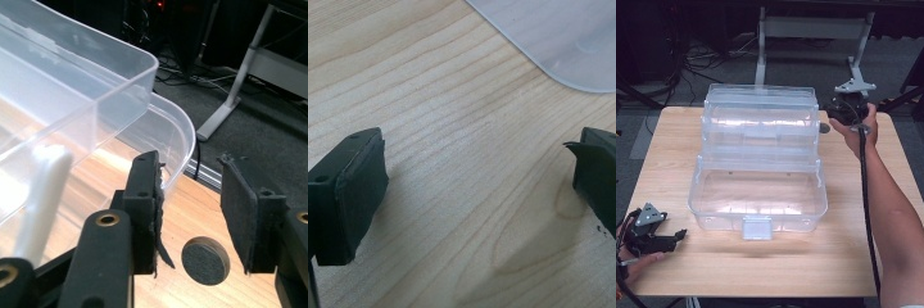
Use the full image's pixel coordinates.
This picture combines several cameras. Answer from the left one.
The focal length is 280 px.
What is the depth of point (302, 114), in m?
1.745
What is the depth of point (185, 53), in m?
1.698
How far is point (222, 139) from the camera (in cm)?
143.9
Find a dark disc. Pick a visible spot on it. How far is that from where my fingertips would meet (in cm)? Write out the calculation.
Where the fingertips would meet: pixel (189, 170), depth ≈ 11.2 cm
Dark disc: pixel (204, 261), depth ≈ 27.6 cm
Forward = object depth − fingertip depth = 27.6 − 11.2 = 16.4 cm
Right of the fingertips ≈ 2.8 cm
Down from the fingertips ≈ 10.0 cm
Total distance = √(forward² + right² + down²) = √(16.4² + 2.8² + 10.0²) = 19.4 cm
